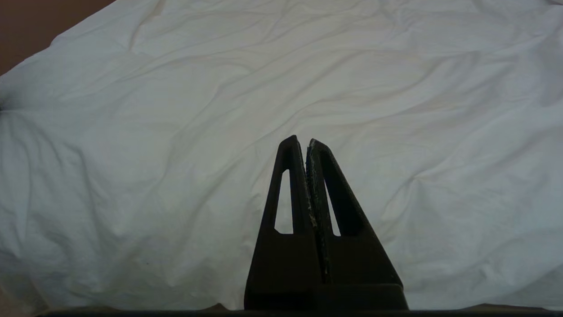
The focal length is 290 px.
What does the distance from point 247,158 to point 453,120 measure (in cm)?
31.6

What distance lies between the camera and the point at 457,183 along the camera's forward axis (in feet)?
1.25

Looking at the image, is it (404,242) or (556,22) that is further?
(556,22)

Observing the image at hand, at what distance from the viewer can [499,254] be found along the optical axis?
0.35 metres

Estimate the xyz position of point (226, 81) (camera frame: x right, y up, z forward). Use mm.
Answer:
(-96, 134, 504)

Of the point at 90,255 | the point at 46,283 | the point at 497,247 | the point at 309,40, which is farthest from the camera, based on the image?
the point at 309,40

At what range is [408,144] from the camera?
40.1 cm

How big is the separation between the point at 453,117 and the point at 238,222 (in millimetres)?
361

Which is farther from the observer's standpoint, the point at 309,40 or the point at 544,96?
the point at 309,40

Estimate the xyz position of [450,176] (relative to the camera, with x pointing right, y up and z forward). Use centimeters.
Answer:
(22.8, -2.4, 38.5)

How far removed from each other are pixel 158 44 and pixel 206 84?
0.744 feet

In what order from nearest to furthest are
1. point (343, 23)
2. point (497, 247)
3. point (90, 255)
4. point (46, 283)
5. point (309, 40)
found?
point (497, 247), point (90, 255), point (46, 283), point (309, 40), point (343, 23)

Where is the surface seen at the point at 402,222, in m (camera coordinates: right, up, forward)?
(0.155, -0.082, 0.369)

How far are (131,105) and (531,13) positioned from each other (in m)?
0.99

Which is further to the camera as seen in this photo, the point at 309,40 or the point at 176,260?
the point at 309,40

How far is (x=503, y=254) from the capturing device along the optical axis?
1.152 ft

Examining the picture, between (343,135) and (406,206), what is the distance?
0.13 m

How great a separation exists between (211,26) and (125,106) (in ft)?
1.13

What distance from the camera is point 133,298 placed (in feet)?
1.45

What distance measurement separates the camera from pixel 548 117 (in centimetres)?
45.0

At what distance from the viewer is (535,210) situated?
0.37 m

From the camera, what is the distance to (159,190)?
15.80 inches

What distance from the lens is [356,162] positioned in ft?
1.26
